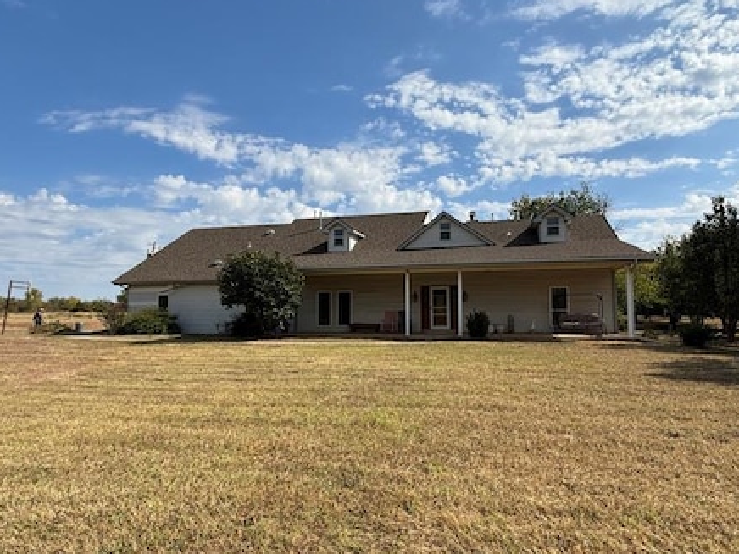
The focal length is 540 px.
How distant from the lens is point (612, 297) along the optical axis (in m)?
21.1

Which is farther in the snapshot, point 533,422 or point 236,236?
point 236,236

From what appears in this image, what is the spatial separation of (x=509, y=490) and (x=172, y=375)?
827 centimetres

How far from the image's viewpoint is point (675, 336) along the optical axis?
24.2 meters

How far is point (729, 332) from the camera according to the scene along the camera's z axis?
23.6 meters

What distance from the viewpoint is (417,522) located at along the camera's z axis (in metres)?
3.69

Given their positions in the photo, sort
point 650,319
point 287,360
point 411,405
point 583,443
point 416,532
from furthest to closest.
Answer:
point 650,319 → point 287,360 → point 411,405 → point 583,443 → point 416,532

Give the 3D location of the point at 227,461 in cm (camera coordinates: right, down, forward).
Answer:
(-132, 174, 514)

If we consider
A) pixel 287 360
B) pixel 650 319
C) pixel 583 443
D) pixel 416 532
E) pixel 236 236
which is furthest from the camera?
pixel 650 319

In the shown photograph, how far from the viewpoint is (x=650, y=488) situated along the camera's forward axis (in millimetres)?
4229

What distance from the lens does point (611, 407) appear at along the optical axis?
23.8 ft

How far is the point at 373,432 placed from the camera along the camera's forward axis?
6.05m

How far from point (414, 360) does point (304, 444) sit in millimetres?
7356

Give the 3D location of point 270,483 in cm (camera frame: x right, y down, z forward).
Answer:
(-81, 172, 451)

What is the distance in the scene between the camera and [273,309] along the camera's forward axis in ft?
66.0

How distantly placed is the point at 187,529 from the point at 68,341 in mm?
18802

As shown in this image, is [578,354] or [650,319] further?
[650,319]

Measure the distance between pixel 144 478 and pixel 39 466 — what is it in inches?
45.4

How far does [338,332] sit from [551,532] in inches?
774

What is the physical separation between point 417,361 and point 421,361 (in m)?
0.08

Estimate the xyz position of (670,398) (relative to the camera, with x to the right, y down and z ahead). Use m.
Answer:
(4.46, 1.82, 7.80)

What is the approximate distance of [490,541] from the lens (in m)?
3.40

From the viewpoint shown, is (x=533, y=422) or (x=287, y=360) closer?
(x=533, y=422)
